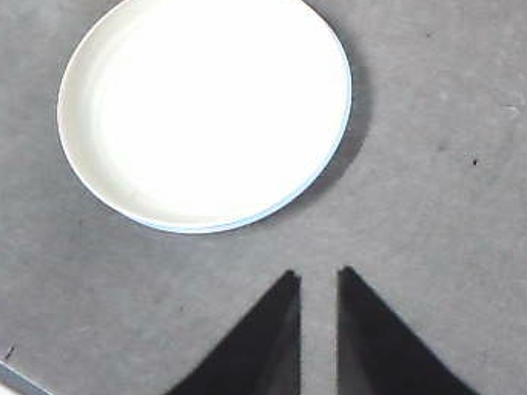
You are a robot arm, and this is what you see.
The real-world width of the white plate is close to 0.198 meters.
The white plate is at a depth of 0.505 meters.
